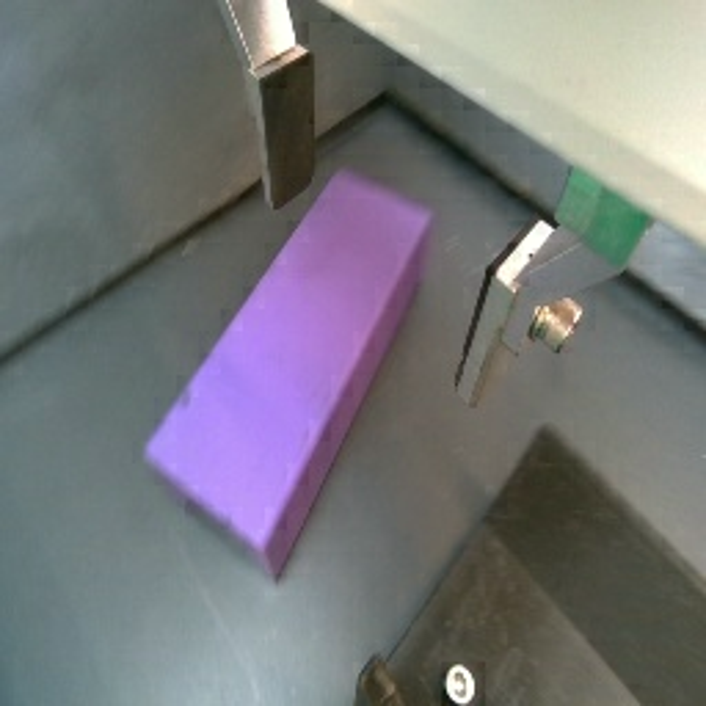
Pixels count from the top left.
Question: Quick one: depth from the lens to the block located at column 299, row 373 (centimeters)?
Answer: Estimated at 18.2 cm.

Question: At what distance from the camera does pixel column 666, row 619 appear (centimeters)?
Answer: 14.8 cm, roughly.

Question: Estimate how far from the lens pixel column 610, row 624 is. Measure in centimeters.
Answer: About 15.8 cm from the camera.

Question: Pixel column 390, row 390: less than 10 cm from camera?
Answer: Nope.

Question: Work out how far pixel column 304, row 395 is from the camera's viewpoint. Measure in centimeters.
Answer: I'd estimate 17.8 cm.

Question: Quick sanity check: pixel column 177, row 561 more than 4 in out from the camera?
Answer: Yep.

